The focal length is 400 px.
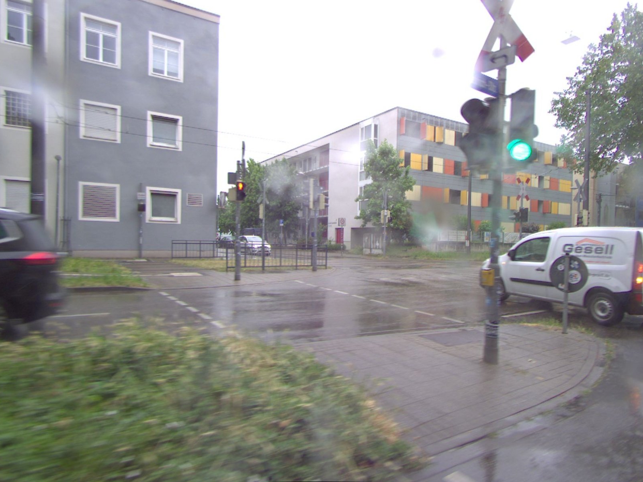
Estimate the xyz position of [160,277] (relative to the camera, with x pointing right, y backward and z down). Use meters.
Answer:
(-4.63, -11.35, 1.01)

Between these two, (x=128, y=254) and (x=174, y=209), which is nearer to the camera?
(x=128, y=254)

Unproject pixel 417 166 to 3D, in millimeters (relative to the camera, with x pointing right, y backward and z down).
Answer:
(8925, -36755, -6612)

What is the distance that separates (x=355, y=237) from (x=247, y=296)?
33.5 metres

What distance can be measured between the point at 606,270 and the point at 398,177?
78.9 feet

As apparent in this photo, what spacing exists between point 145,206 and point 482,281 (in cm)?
1956

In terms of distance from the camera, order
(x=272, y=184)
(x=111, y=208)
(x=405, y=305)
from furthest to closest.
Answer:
(x=272, y=184), (x=111, y=208), (x=405, y=305)

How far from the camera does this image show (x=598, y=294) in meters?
7.37

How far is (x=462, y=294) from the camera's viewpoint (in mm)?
10118

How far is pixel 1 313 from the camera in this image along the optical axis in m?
4.62

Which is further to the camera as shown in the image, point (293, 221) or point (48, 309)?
point (293, 221)

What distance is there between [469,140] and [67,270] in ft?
17.4

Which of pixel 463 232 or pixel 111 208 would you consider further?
pixel 463 232

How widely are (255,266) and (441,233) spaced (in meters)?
20.7

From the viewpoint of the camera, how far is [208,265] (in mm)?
15000

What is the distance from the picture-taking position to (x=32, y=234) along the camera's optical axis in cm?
489

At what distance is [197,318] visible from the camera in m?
22.0

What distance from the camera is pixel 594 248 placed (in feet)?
24.9

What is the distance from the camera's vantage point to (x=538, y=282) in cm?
875

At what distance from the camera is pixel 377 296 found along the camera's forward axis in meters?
9.16

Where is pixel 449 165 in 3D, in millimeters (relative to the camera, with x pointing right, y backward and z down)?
(12558, -38956, -7149)

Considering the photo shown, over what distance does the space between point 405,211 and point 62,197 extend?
23.6 metres

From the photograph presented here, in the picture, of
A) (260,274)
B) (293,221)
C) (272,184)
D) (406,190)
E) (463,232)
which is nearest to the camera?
(260,274)
